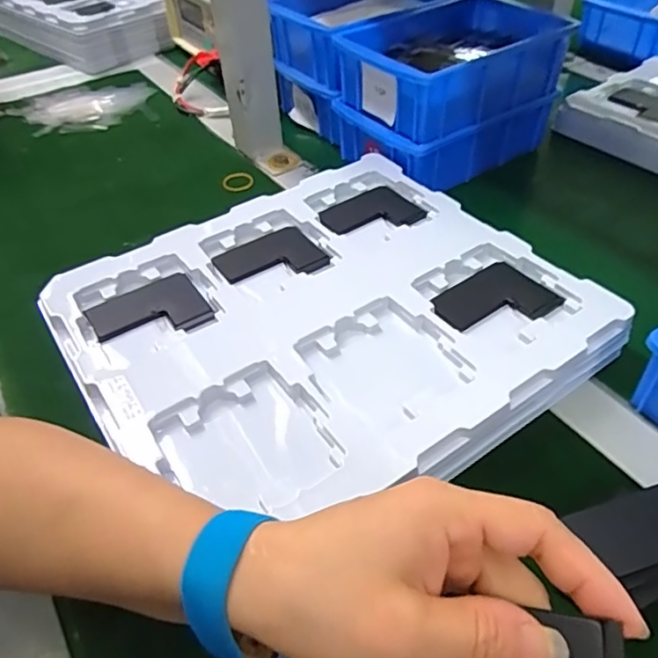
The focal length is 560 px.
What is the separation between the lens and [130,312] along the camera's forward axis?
0.40m

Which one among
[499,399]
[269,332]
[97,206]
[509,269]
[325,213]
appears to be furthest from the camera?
[97,206]

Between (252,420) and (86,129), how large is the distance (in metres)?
0.52

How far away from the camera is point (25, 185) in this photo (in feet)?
1.93

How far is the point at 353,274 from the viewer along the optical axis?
1.376 ft

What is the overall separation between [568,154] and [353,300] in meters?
0.40

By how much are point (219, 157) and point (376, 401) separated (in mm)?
395

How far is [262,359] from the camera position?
0.36m

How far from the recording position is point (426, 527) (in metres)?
0.19

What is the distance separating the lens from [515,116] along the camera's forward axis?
0.55m

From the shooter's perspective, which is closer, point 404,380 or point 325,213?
point 404,380

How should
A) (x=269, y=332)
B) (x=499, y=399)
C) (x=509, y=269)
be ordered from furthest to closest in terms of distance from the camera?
(x=509, y=269)
(x=269, y=332)
(x=499, y=399)

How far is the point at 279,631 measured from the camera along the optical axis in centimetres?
18.5

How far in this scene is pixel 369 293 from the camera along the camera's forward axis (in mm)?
400

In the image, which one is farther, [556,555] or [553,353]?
[553,353]

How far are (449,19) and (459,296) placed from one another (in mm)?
357

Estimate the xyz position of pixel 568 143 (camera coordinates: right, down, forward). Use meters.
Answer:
(0.272, -0.210, 0.638)

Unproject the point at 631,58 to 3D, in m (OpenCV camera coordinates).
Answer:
(0.398, -0.357, 0.742)

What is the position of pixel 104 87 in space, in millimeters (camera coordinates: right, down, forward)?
(-308, -331, 772)

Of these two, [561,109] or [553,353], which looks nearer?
[553,353]

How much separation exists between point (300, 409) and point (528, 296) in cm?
18.4

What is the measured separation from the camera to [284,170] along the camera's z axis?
60.1 cm
